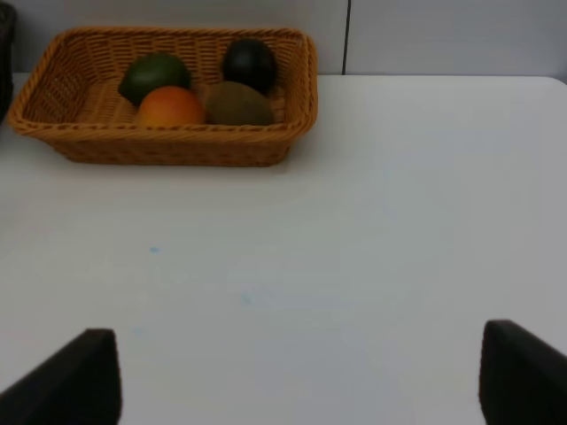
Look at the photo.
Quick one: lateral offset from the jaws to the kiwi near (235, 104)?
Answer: In the left-right direction, the kiwi near (235, 104) is displaced from the claw by 5.0 centimetres to the left.
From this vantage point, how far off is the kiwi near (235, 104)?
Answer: The kiwi near (235, 104) has a depth from the camera of 52.4 centimetres.
